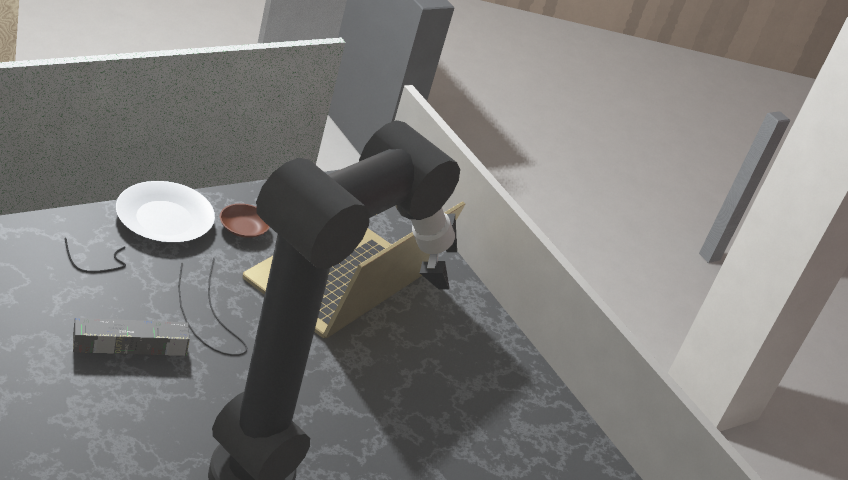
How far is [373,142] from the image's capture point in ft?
6.190

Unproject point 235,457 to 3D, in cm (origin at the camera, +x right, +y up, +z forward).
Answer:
(-28.5, -32.9, 194.8)

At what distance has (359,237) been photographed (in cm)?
171.3

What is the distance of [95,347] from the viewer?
84.67 inches

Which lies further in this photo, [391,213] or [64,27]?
[64,27]

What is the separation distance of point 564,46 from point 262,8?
1312mm

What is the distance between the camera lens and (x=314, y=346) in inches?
90.69

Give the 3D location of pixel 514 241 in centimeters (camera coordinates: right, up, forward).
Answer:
(17.3, -0.3, 245.9)

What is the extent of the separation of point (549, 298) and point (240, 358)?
1.910 ft

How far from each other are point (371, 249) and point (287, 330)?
0.773 m

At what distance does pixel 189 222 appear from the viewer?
2.481 m

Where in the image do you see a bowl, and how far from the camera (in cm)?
(243, 220), 252.7 cm

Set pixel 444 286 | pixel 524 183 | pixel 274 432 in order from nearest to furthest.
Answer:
pixel 274 432
pixel 444 286
pixel 524 183

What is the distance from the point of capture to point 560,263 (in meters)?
2.350

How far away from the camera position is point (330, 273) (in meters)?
2.454

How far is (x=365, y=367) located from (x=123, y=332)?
1.404 ft

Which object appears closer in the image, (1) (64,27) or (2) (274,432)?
(2) (274,432)

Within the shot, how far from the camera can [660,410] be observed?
85.86 inches
